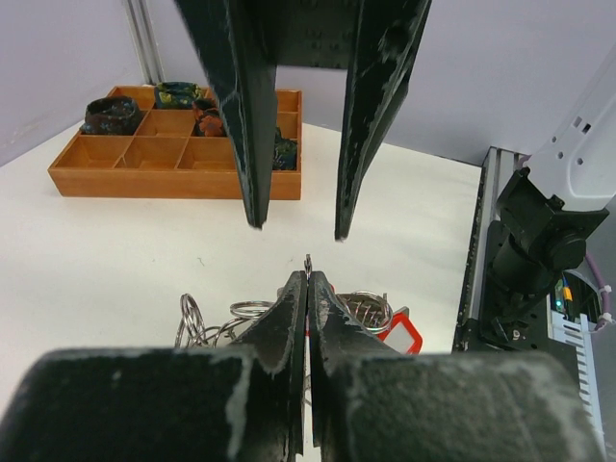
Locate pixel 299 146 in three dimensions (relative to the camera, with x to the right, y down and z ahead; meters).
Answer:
(-0.021, -0.124, 0.557)

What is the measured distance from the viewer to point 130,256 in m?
0.465

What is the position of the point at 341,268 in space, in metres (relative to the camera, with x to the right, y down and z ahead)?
(0.034, 0.047, 0.466)

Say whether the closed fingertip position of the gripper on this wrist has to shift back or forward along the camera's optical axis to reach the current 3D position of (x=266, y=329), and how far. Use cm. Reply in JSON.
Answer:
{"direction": "back", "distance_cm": 6.0}

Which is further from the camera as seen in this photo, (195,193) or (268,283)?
(195,193)

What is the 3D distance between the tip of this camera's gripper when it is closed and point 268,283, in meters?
0.304

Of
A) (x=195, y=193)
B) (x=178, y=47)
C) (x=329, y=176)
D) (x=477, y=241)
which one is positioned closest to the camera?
(x=477, y=241)

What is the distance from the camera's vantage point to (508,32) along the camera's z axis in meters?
0.556

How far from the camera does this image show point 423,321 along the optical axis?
1.367 ft

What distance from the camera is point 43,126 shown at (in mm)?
649

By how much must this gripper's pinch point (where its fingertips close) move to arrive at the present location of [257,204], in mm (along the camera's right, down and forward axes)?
(-21, -30, 4)

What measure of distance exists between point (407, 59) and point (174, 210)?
0.466 metres

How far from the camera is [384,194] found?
572 mm

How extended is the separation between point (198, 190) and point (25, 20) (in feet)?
1.292

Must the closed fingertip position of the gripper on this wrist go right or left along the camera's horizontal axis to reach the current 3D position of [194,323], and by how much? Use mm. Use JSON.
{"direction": "left", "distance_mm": 125}

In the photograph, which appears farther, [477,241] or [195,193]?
[195,193]

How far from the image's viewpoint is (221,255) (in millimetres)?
472

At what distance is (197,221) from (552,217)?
41.4 cm

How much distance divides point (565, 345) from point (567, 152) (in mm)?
214

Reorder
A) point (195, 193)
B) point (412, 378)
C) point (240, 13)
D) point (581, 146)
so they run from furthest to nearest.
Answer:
1. point (195, 193)
2. point (581, 146)
3. point (240, 13)
4. point (412, 378)

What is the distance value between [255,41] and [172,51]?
783mm

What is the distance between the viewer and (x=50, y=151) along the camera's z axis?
61.5 cm

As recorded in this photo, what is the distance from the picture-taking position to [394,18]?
10.8cm

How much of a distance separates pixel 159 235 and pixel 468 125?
0.545 meters

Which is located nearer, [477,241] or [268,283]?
[268,283]

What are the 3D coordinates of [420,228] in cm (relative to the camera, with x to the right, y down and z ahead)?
(14.8, -0.2, 52.3)

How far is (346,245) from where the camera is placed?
0.493m
